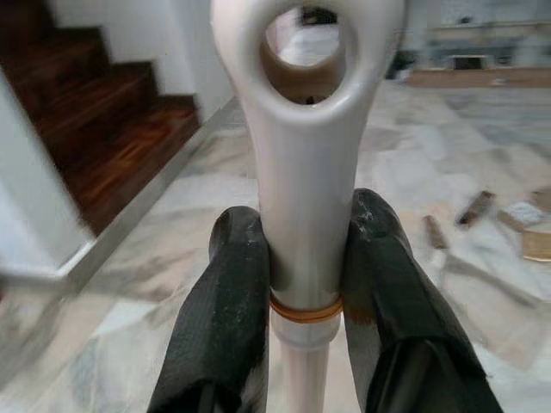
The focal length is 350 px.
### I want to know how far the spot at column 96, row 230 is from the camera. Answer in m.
roughly 1.112 metres

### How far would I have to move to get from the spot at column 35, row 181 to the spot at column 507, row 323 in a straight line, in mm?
roughly 1244 millimetres

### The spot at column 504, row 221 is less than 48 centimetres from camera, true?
no

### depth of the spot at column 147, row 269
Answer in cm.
roughly 111.5 centimetres

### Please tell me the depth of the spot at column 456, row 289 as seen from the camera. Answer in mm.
roughly 940 millimetres

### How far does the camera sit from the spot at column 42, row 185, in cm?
roughly 92.2 centimetres

